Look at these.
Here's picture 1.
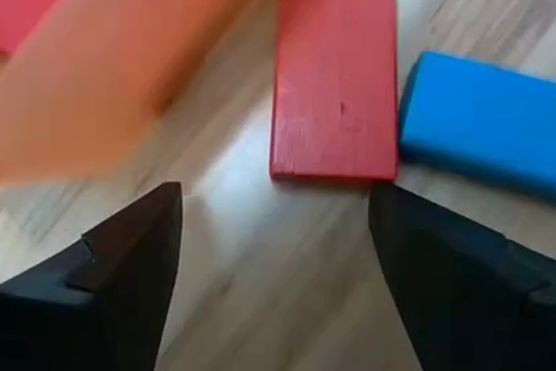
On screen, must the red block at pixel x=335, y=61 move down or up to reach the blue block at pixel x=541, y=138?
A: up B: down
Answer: B
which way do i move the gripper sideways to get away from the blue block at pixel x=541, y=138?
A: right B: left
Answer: B
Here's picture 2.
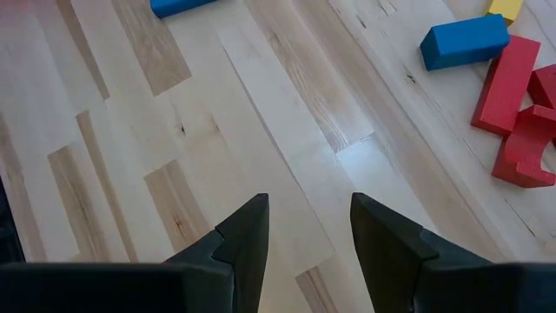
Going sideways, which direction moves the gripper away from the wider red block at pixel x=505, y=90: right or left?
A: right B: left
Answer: B
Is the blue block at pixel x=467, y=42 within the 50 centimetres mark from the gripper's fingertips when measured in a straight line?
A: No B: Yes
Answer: B
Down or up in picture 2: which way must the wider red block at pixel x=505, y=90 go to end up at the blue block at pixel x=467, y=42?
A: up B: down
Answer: A
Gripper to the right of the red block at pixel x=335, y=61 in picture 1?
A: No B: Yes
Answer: A
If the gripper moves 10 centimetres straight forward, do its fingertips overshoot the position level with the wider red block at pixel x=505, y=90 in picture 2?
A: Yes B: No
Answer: B
